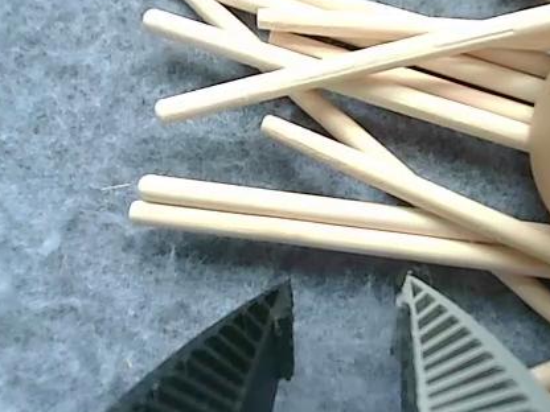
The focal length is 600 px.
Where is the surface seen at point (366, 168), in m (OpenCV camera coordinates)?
(0.019, -0.008, 0.126)

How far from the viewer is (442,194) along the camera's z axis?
0.401 feet

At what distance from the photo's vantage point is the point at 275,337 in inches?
4.54

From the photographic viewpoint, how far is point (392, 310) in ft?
0.426

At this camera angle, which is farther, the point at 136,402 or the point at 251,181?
the point at 251,181

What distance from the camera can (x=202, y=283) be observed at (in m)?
0.137

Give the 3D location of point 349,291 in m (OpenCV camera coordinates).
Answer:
(0.017, 0.019, 0.132)

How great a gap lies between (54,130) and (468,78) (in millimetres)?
96

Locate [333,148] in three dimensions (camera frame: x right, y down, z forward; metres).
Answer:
(0.013, -0.012, 0.128)

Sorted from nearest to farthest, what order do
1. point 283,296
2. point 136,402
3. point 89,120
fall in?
point 136,402
point 283,296
point 89,120

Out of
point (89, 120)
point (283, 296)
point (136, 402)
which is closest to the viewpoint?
point (136, 402)

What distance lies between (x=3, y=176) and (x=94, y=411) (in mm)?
59

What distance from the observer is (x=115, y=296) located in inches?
5.49

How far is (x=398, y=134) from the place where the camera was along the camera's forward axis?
13.5cm

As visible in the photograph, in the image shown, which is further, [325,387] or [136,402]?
[325,387]

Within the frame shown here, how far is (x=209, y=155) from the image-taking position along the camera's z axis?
140mm

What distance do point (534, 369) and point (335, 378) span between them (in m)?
0.042

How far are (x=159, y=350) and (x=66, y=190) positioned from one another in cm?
4.3

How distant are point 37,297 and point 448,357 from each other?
0.309 ft

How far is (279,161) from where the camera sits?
0.452 ft

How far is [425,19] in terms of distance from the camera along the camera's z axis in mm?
131
